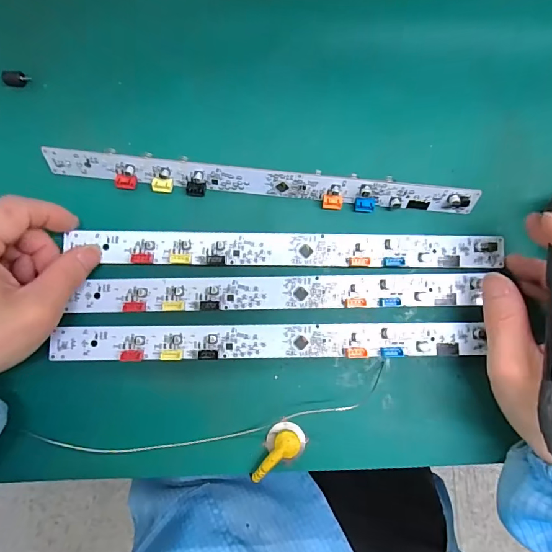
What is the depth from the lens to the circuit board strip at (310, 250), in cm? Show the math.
Edge pixels: (63, 247), (504, 252)
Actual span across the line of sight: about 29.2 cm
Span in the image = sqrt((504 - 63)^2 + (252 - 247)^2) = 441 px
Focal length: about 400 px
Distance = focal length * actual span / span in the image = 400 * 29.2 / 441 = 26.5 cm
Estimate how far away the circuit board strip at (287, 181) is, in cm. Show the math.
Edge pixels: (44, 159), (476, 203)
Actual span across the line of sight: about 29.0 cm
Span in the image = sqrt((476 - 44)^2 + (203 - 159)^2) = 434 px
Distance = focal length * actual span / span in the image = 400 * 29.0 / 434 = 26.7 cm
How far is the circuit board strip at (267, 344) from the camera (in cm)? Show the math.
Edge pixels: (49, 344), (485, 339)
Actual span across the line of sight: about 28.1 cm
Span in the image = sqrt((485 - 49)^2 + (344 - 339)^2) = 436 px
Distance = focal length * actual span / span in the image = 400 * 28.1 / 436 = 25.8 cm
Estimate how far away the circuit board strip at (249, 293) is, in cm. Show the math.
Edge pixels: (73, 296), (480, 288)
Actual span across the line of sight: about 26.6 cm
Span in the image = sqrt((480 - 73)^2 + (296 - 288)^2) = 407 px
Distance = focal length * actual span / span in the image = 400 * 26.6 / 407 = 26.1 cm
